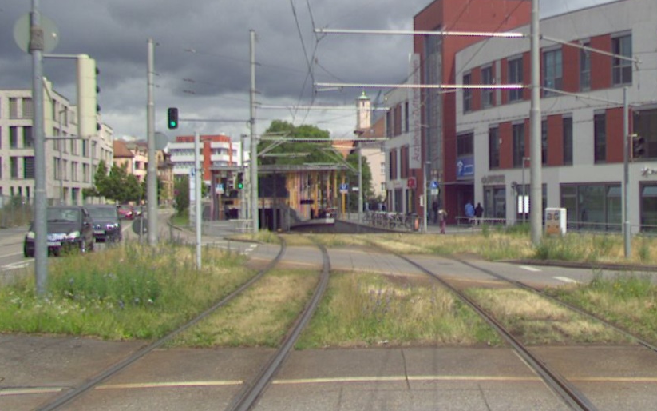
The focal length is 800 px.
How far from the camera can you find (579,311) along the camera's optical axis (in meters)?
12.8

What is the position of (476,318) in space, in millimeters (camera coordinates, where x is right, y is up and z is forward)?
(2346, -1728, 12365)

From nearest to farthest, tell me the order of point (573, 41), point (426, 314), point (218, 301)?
point (426, 314), point (218, 301), point (573, 41)

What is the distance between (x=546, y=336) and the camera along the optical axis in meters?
10.5

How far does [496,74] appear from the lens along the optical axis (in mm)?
50854

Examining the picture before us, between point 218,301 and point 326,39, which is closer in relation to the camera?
point 218,301

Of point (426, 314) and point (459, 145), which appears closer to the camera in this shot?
point (426, 314)

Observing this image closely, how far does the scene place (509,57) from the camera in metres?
49.3

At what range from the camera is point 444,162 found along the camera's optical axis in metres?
57.3

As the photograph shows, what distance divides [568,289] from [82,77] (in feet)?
35.2

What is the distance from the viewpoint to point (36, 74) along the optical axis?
37.5 feet

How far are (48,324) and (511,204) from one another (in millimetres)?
42669

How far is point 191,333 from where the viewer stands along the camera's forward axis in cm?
1094

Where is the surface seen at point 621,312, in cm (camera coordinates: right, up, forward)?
(426, -150, 1127)

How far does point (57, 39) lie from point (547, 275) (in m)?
13.5

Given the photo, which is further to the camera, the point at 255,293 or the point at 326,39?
the point at 326,39

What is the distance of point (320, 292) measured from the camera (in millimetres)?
16665

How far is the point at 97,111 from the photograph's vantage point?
460 inches

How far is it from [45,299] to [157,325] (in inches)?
64.4

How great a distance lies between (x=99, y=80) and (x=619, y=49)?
37007 millimetres

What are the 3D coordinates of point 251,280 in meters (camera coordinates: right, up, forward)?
(-1.79, -1.73, 19.28)

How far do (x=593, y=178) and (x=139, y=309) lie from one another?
1441 inches

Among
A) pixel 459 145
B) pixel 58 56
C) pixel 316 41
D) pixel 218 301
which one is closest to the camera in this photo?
pixel 58 56
